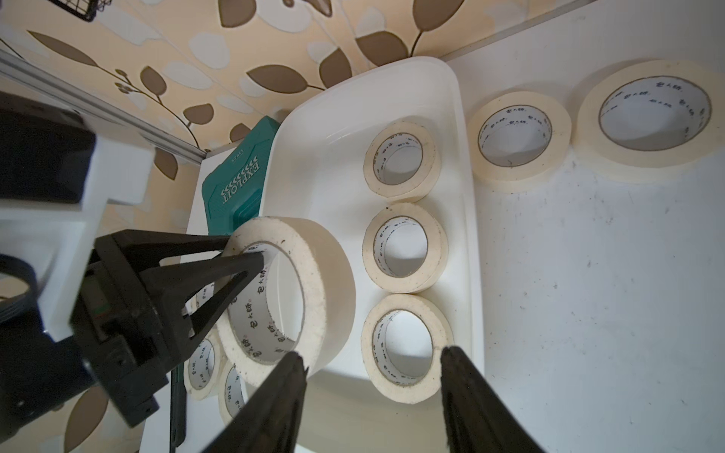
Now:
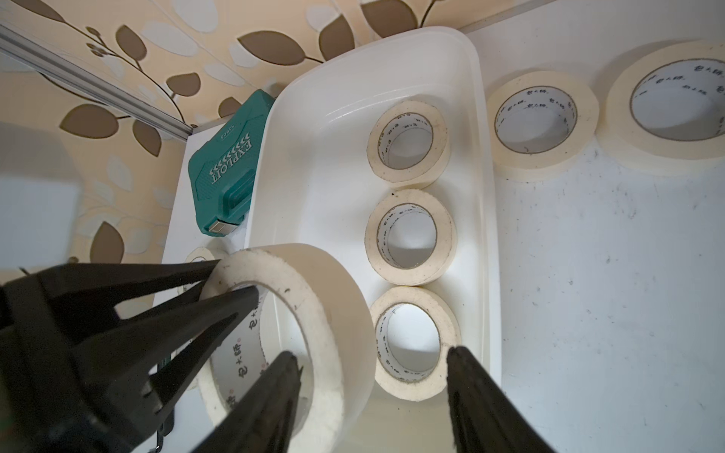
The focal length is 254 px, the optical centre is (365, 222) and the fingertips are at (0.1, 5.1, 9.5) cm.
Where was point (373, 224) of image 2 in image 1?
[370, 236]
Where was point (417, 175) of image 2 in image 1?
[409, 190]
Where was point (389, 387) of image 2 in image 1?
[386, 391]
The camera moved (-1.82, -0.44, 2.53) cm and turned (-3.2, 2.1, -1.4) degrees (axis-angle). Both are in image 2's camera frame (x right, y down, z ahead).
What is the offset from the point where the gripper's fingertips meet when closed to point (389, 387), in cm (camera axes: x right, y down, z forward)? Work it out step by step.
Same point in image 1: (386, 391)
Lens distortion: small
Without the rotation = (386, 391) rotated by (3.2, -2.1, 1.4) degrees = (372, 371)
Shift in x = 372 - 389 = -17 px
Pixels from centre = 372 - 365 = 7 px
Depth = (focal length * move right - pixels from centre * move ahead) / shift = (254 * (-1.82) - 7 * 2.53) / (-17) = (-462.28 - 17.71) / (-17) = -479.99 / (-17) = 28.2 cm
Right of the camera ~ 2.7 cm
Down from the camera ~ 17.2 cm
Offset = (right, down, depth) - fingertips = (2.7, 17.2, 28.2) - (0.1, 5.1, 9.5) = (2.6, 12.1, 18.7) cm
Would closing now pinch that exact spot? no
